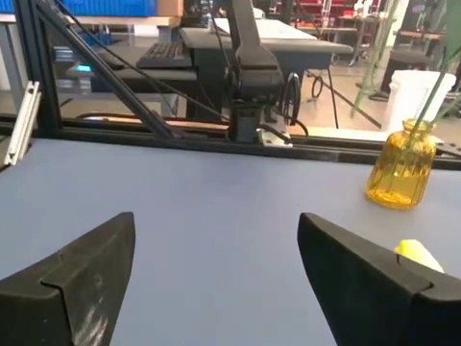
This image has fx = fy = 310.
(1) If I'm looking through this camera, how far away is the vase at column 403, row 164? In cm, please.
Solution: Close to 38.6 cm.
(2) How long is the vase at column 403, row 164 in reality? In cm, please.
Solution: Around 11.3 cm long.
